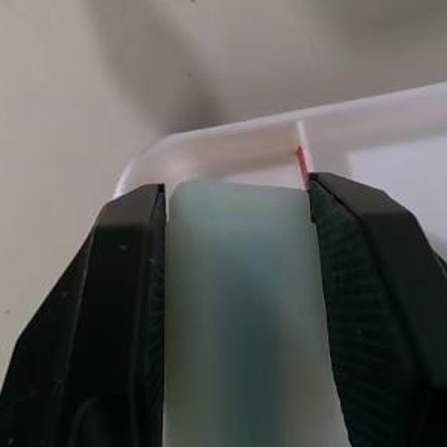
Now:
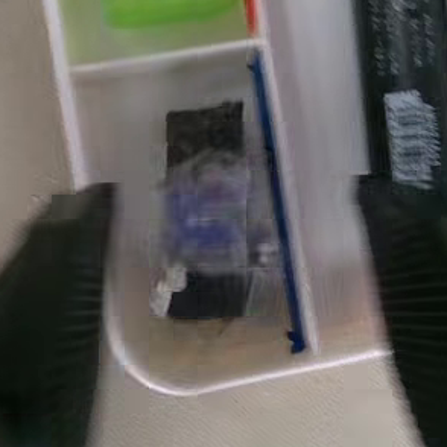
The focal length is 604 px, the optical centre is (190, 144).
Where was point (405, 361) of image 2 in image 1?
on the gripper
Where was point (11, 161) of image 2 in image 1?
out of view
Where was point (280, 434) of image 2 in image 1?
out of view
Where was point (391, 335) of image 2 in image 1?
on the gripper
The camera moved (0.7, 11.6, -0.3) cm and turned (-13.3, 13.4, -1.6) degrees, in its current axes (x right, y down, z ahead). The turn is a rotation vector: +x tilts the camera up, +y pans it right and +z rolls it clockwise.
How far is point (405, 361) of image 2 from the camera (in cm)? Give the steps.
Same point in image 1: it moves with the camera, so can't triangulate
Estimated depth ≈ 8.6 cm
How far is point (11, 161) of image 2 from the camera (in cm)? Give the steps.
Same point in image 1: out of view, so can't triangulate
Estimated depth ≈ 13.1 cm
